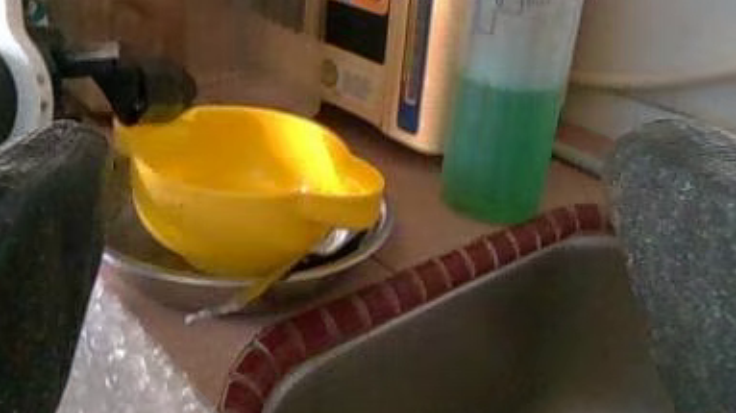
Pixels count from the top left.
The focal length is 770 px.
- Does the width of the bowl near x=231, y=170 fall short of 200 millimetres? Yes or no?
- Yes
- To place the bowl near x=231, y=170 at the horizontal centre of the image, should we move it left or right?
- Right
